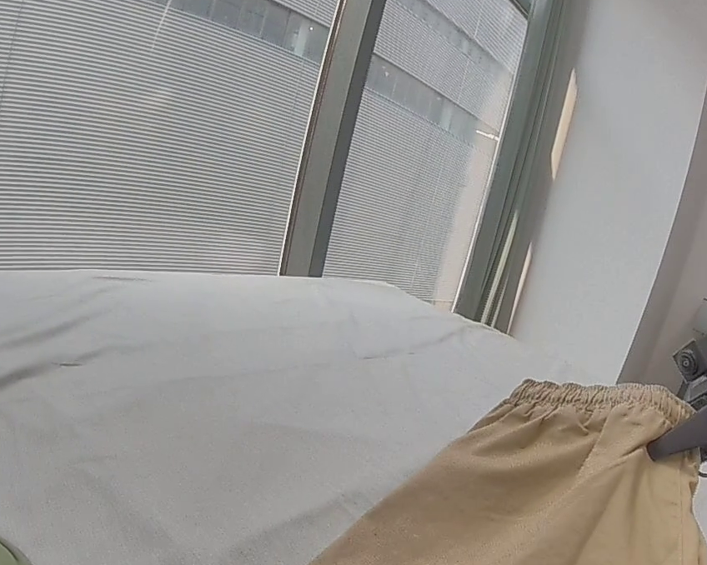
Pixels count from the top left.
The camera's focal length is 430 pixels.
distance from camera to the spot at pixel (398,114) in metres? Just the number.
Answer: 1.71
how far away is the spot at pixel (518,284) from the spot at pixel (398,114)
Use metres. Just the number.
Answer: 1.05
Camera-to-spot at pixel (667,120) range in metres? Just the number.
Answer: 1.69
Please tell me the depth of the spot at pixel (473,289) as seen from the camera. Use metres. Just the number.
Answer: 2.12
